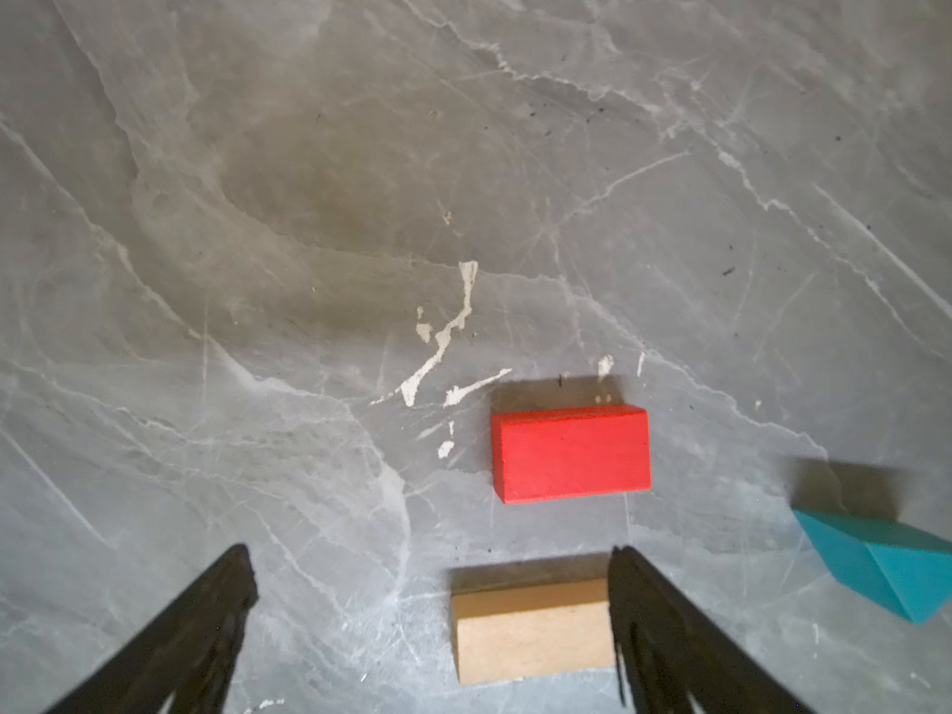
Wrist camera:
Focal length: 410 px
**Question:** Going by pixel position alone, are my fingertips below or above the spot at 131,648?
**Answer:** Above

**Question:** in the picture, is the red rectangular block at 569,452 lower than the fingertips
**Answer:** No

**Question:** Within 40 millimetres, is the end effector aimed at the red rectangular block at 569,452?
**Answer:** No

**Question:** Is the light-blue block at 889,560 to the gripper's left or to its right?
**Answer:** right

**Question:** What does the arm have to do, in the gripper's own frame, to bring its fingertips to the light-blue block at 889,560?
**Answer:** Right 174 millimetres, then down 49 millimetres, then forward 38 millimetres

